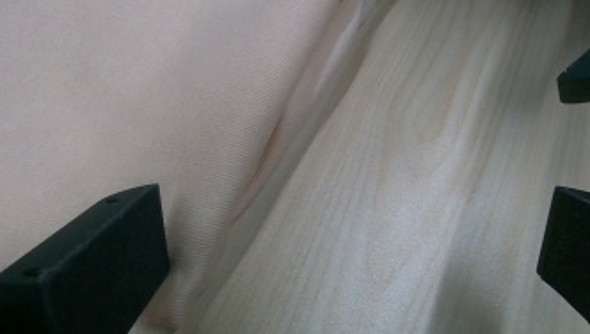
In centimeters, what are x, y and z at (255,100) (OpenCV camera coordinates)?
(-1.1, -1.8, 10.7)

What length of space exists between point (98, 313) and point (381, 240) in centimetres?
7.3

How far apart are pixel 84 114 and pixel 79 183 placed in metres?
0.03

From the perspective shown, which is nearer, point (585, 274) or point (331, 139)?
point (585, 274)

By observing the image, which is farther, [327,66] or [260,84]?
[327,66]

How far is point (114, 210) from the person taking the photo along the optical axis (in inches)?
2.85

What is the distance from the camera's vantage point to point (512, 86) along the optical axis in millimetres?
142

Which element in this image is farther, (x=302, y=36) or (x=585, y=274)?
(x=302, y=36)

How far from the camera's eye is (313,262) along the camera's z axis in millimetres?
106

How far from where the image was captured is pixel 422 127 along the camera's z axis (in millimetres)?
130

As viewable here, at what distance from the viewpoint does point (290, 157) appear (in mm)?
120

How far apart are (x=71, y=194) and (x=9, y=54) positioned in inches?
2.43

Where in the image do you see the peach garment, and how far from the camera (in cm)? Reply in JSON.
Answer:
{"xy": [118, 73], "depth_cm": 12.0}

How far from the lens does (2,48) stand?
12.5cm

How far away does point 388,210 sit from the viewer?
115 mm

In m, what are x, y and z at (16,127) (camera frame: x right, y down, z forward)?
(-0.078, -0.011, 0.113)

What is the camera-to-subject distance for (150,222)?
3.19 inches

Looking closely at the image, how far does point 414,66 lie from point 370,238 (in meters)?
0.07

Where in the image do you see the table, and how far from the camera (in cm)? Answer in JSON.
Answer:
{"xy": [439, 226], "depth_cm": 11.4}
